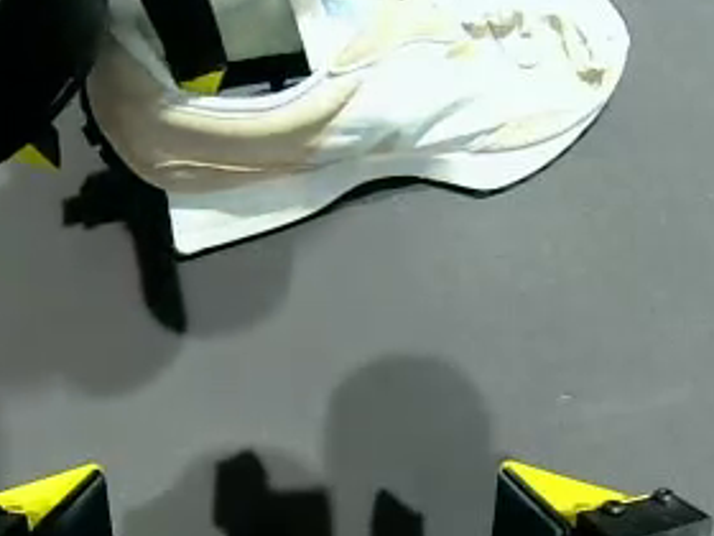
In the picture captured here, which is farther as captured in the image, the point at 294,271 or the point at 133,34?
the point at 294,271

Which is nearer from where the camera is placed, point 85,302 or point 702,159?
point 85,302

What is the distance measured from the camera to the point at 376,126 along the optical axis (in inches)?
8.30

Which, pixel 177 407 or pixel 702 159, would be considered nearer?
pixel 177 407

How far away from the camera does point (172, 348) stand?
234mm

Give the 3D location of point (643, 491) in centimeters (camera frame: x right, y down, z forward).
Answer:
(14.3, 10.7, 22.3)

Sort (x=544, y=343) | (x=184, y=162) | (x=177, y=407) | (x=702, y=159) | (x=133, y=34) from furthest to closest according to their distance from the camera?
(x=702, y=159), (x=544, y=343), (x=177, y=407), (x=184, y=162), (x=133, y=34)

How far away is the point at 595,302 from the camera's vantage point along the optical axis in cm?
25.7

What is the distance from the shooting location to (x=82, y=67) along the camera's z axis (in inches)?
3.47

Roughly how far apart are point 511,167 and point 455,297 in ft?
0.24

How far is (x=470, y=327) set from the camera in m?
0.25

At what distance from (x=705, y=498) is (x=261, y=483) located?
0.744 ft

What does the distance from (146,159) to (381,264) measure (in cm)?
11.7

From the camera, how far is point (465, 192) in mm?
275

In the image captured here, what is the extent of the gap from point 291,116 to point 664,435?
0.23m

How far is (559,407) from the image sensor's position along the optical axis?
9.30 inches

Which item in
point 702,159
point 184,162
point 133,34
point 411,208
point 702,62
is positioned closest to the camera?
point 133,34

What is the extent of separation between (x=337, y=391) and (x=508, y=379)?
79 millimetres

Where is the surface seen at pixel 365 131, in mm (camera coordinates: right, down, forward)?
(4, -54, 211)

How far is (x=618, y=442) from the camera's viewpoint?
0.23 meters

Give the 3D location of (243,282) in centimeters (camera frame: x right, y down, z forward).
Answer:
(-5.3, 0.6, 24.8)

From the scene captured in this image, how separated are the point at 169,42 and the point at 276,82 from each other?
0.09 meters

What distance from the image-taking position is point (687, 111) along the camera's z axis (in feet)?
1.03
